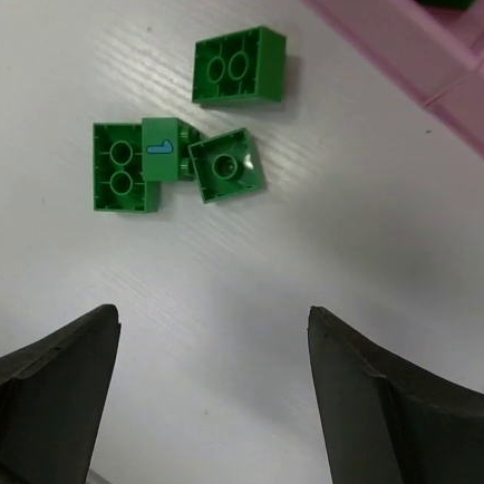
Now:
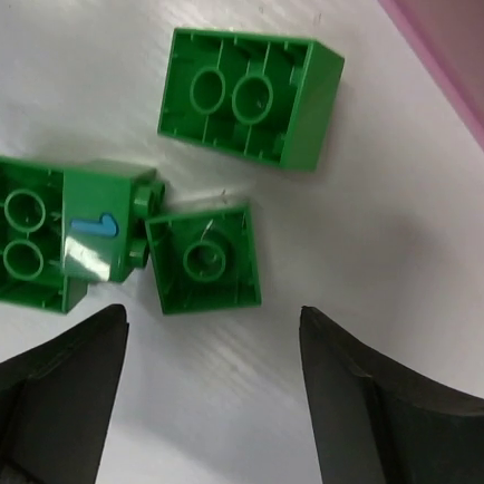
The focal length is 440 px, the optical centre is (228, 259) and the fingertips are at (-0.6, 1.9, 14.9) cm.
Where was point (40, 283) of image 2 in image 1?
[131, 195]
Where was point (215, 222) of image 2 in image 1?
[228, 141]
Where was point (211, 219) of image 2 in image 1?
[225, 139]
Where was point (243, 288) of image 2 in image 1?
[249, 178]
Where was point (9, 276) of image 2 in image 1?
[114, 194]
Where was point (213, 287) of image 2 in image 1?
[231, 179]
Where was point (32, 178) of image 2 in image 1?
[124, 135]
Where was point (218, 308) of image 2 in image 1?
[235, 192]
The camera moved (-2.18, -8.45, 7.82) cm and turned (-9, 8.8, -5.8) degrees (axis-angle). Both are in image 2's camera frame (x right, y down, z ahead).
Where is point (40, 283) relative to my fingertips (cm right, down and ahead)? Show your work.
Match in image 1: (131, 195)
Lens distortion: small
With the camera's turn undone = (131, 195) rotated by (9, -8.8, 5.8) degrees = (63, 103)
Shift in y = 103 - 283 = -180 px
Pixels from centre = 103 - 259 = -156 px
Depth = (focal length * move down - pixels from centre * move ahead) / shift = (440 * (-8.45) - (-156) * 7.82) / (-180) = (-3718 - (-1219.92)) / (-180) = -2498.08 / (-180) = 13.9 cm
Right of the camera = (x - centre x) * depth / focal length = (40 - 228) * 13.9 / 440 = -5.9 cm
Down from the camera = (y - centre y) * depth / focal length = (283 - 259) * 13.9 / 440 = 0.8 cm
From the fingertips = (right, down, depth) - fingertips = (-5.9, 0.8, 13.9) - (-0.6, 1.9, 14.9) = (-5.3, -1.1, -1.0) cm
Between the fingers? no
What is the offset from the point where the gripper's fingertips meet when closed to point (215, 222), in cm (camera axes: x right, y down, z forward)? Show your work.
Match in image 1: (228, 141)
Lens distortion: small
With the camera's turn undone = (228, 141) rotated by (9, -8.8, 5.8) degrees = (174, 58)
Shift in y = 58 - 222 = -164 px
Pixels from centre = 58 - 259 = -201 px
Depth = (focal length * move down - pixels from centre * move ahead) / shift = (440 * (-8.45) - (-201) * 7.82) / (-164) = (-3718 - (-1571.82)) / (-164) = -2146.18 / (-164) = 13.1 cm
Right of the camera = (x - centre x) * depth / focal length = (215 - 228) * 13.1 / 440 = -0.4 cm
Down from the camera = (y - centre y) * depth / focal length = (222 - 259) * 13.1 / 440 = -1.1 cm
From the fingertips = (right, down, depth) - fingertips = (-0.4, -1.1, 13.1) - (-0.6, 1.9, 14.9) = (0.2, -3.0, -1.8) cm
Between the fingers? no
